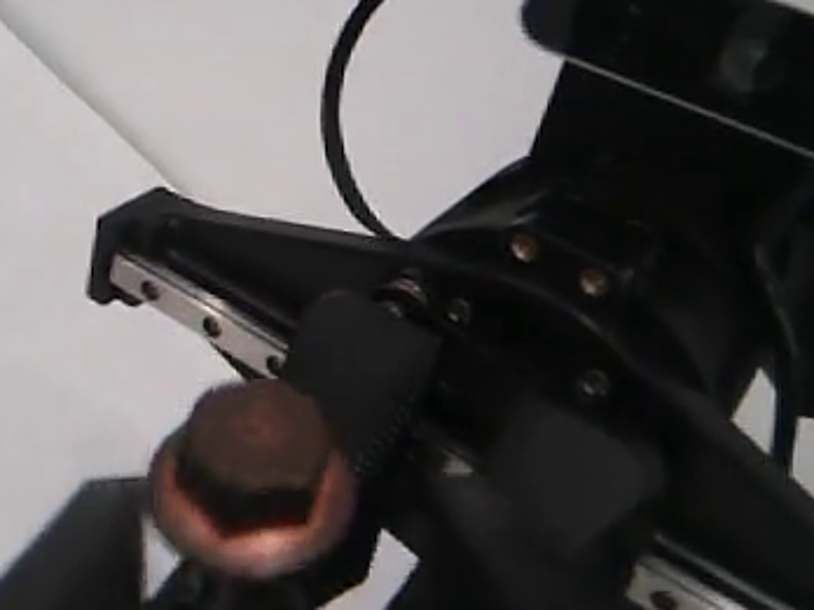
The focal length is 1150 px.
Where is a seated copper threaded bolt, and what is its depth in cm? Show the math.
Position in the image: (251, 484)
Opposite edges: (203, 398), (294, 572)
Apparent span = sqrt((294 - 203)^2 + (572 - 398)^2) = 196 px
True span ≈ 1.7 cm
Distance = focal length * true span / apparent span = 1150 * 1.7 / 196 = 10.0 cm
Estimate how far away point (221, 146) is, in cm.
81.5
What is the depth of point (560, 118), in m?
0.22
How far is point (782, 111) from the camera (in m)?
0.17
